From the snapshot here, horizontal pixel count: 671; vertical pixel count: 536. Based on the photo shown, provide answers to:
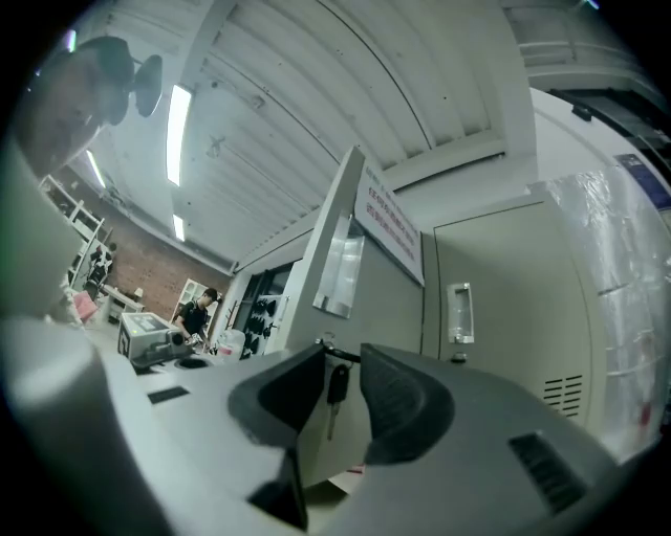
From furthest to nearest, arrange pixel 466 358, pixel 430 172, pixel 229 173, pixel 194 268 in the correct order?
pixel 194 268 > pixel 229 173 > pixel 430 172 > pixel 466 358

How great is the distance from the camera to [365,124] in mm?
935

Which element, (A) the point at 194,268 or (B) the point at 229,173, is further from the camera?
(A) the point at 194,268

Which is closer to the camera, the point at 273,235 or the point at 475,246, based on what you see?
the point at 475,246

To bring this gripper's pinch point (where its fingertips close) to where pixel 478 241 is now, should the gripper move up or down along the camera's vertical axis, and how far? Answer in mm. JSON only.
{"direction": "up", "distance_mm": 104}

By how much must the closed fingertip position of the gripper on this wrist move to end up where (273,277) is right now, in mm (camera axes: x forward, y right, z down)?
(3138, -1433, 183)

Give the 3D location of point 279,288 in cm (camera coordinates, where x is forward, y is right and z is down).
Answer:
(278.5, -111.5, 39.5)

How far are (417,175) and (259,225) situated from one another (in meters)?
2.368

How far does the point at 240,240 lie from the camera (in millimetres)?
2990

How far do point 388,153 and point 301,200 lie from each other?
1.097 meters

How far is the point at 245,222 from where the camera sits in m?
2.395

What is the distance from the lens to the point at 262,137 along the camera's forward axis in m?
1.108

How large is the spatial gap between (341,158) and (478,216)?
1316 mm

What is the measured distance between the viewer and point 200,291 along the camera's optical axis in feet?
12.282

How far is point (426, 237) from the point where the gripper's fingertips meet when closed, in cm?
33.9

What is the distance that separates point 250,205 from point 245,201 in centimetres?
8.7

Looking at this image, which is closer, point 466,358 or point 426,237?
point 466,358

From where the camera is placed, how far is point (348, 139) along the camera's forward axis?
107.0 cm

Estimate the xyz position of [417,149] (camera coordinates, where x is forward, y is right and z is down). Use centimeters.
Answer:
(101.0, 61.3, -93.5)

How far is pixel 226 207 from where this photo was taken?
2.104m

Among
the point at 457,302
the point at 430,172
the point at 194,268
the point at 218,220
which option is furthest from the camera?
the point at 194,268

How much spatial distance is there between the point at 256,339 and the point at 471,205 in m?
3.157

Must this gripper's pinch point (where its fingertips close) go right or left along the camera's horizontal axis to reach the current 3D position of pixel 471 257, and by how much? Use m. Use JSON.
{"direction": "right", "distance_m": 0.258}

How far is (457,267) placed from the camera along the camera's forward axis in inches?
10.45

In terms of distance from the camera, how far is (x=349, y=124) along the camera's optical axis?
3.124 feet

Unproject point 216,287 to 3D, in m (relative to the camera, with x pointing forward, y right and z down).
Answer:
(4.115, -3.787, 0.626)

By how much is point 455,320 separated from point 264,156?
1.850 metres
